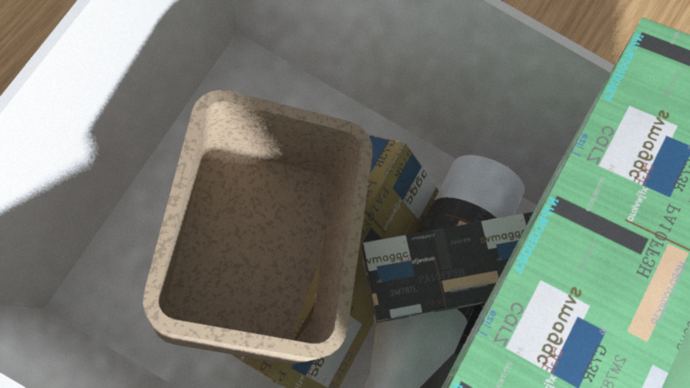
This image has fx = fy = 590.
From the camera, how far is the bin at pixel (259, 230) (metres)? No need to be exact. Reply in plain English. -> Close to 0.40 meters.
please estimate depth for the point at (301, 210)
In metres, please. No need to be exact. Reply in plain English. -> It's 0.42 meters away.
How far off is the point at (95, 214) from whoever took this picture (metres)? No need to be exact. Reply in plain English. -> About 0.47 meters from the camera.
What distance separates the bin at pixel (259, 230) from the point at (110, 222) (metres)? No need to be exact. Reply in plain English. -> They're about 0.17 meters apart.
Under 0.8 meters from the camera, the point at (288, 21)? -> Yes
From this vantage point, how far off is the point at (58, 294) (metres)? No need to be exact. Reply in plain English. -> About 0.48 meters.
